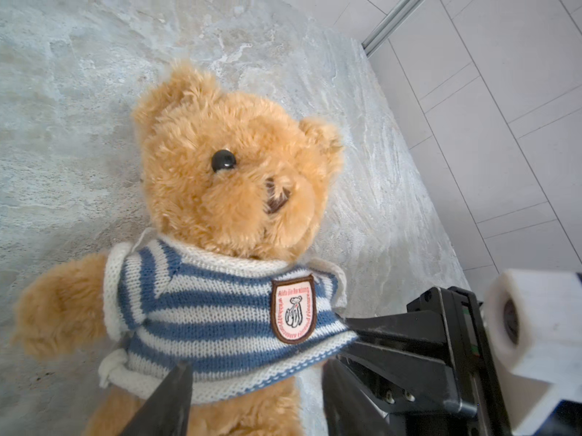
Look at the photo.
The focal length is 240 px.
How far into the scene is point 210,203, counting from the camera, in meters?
approx. 0.132 m

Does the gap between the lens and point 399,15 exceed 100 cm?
no

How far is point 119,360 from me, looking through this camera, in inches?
approx. 4.9 in

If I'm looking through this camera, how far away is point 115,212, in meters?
approx. 0.194 m

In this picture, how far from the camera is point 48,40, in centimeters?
approx. 20.8 cm

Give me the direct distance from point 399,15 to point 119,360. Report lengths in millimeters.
approx. 923 mm

